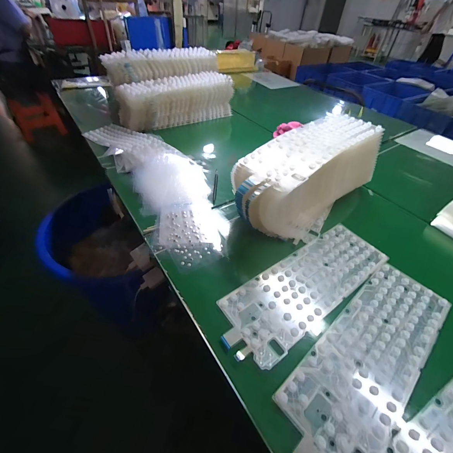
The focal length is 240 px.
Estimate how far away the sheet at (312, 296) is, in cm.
43.6
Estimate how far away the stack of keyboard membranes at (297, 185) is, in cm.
52.6
